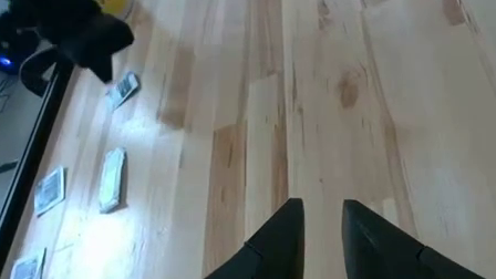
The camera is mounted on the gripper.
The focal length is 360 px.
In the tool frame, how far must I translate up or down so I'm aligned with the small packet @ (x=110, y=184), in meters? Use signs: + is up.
-0.120

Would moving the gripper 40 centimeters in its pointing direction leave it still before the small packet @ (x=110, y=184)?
no

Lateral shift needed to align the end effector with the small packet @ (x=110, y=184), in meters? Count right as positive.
-0.233

